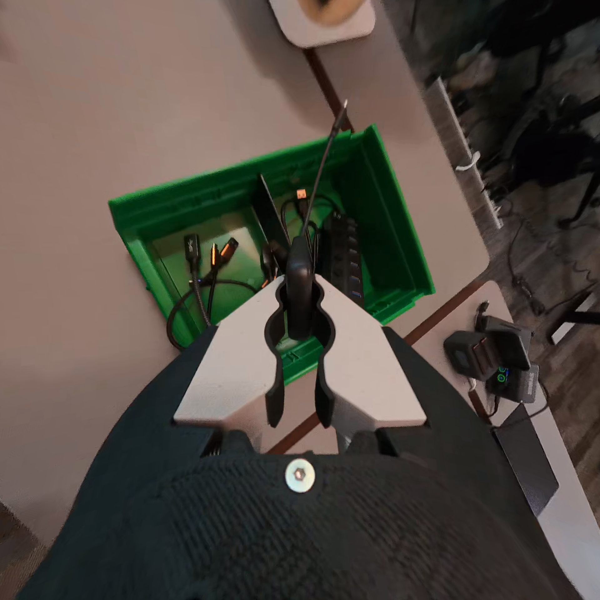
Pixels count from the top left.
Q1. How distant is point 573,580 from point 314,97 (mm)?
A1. 1174 mm

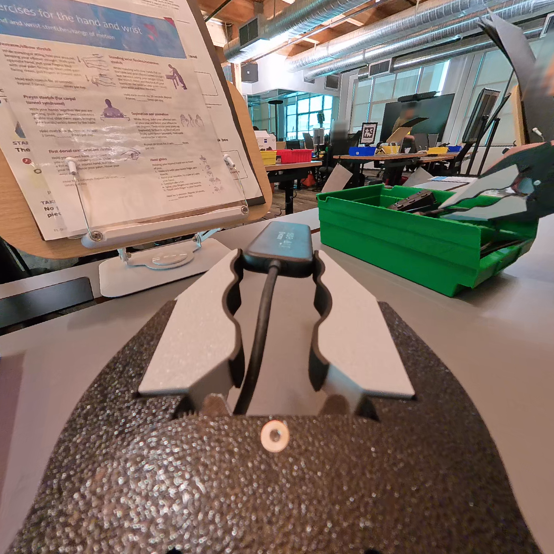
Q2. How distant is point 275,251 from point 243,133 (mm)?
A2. 351 mm

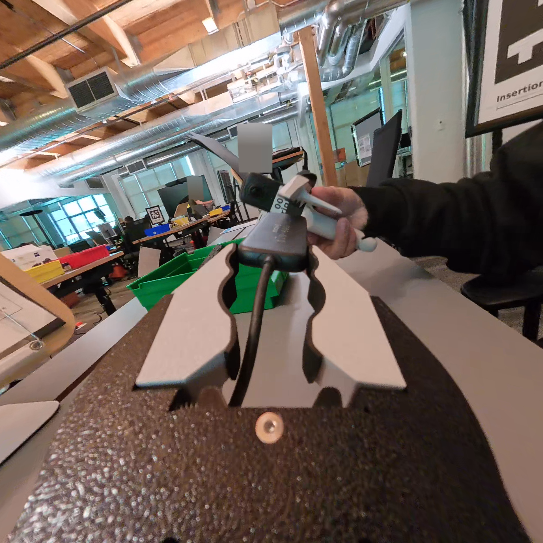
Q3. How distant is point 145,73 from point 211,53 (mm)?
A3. 908 mm

